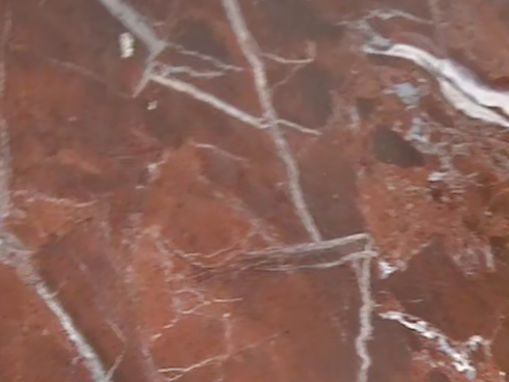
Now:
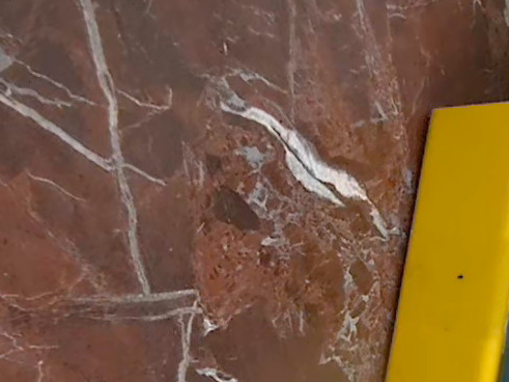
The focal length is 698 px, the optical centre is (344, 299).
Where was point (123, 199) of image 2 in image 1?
[281, 153]
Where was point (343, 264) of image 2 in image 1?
out of view
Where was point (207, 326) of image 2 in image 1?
[385, 269]
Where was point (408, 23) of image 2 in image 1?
out of view
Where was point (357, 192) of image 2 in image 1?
out of view
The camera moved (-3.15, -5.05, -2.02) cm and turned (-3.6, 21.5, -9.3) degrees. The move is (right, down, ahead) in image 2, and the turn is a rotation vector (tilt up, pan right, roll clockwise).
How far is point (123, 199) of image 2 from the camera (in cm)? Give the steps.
Match in image 1: (281, 153)
Lens distortion: small, but non-square pixels can throw off triangulation
Depth by eye ≈ 28.6 cm
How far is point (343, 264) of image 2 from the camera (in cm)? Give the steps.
Match in image 1: out of view, so can't triangulate
Depth by eye ≈ 37.5 cm
